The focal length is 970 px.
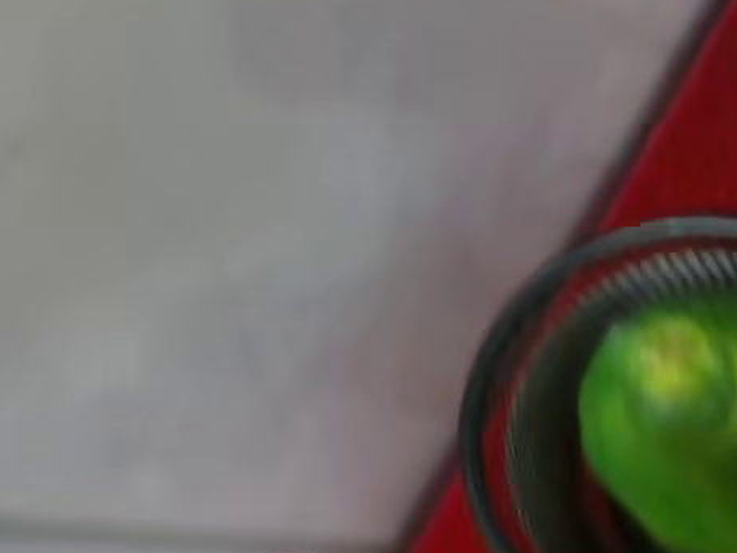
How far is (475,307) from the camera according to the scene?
0.916 feet

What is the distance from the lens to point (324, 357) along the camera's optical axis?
27.6cm

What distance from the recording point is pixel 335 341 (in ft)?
0.903

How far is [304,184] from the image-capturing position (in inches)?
10.59

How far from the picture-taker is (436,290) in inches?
10.90

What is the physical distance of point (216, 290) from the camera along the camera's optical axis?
10.89 inches

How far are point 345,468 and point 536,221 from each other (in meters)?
0.090

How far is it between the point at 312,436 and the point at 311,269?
0.160ft

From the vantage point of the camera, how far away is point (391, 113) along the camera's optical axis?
0.887 ft

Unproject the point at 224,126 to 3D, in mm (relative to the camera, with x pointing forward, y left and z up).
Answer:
(269, 40, 41)

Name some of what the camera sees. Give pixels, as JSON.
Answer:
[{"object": "cup", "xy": [493, 449]}, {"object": "green lime", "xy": [718, 433]}]

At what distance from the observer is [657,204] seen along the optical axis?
27.0 centimetres

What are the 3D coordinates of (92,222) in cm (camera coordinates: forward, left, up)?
(27.7, 7.9, 1.5)

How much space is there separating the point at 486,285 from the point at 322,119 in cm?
6.6

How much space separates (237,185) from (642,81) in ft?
0.384
